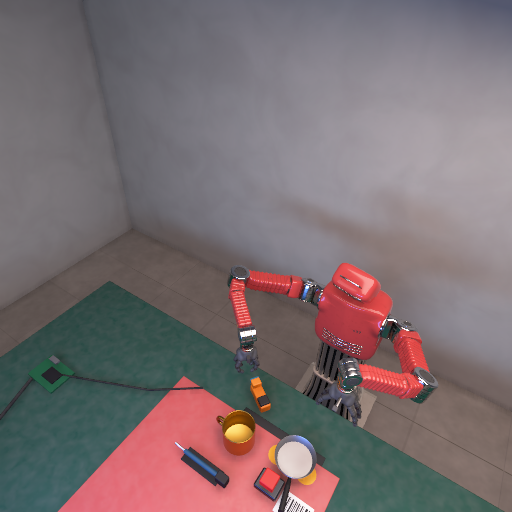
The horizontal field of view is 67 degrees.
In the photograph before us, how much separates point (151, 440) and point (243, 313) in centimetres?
65.6

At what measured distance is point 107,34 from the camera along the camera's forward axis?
2.867m

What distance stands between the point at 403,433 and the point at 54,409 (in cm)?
206.4

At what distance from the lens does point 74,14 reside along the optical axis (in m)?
2.821

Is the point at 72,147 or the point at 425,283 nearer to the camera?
the point at 425,283

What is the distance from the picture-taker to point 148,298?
3352 millimetres

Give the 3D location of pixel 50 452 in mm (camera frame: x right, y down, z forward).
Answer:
(-844, 807, 1579)

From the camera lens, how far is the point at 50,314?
3.184 meters

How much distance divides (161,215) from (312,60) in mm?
2122

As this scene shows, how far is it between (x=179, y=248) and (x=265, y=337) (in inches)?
53.39

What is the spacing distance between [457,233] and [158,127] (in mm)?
2314

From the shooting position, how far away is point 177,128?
2977 millimetres

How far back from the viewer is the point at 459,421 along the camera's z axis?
8.412 ft

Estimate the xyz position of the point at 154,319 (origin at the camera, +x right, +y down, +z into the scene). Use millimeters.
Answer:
(-564, 353, 2137)

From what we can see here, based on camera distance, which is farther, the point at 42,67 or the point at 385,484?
the point at 42,67

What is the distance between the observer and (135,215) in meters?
3.973

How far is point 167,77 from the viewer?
276.3cm

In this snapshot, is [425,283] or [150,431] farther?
[425,283]

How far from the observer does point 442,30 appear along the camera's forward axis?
1729mm

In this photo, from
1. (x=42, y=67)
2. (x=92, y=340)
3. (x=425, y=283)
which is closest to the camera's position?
(x=92, y=340)

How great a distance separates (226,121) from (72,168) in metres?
1.496

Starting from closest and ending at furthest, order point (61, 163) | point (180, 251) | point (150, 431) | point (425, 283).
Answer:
point (150, 431) → point (425, 283) → point (61, 163) → point (180, 251)

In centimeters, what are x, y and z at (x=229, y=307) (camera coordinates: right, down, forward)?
(-22.7, 44.1, 329.6)
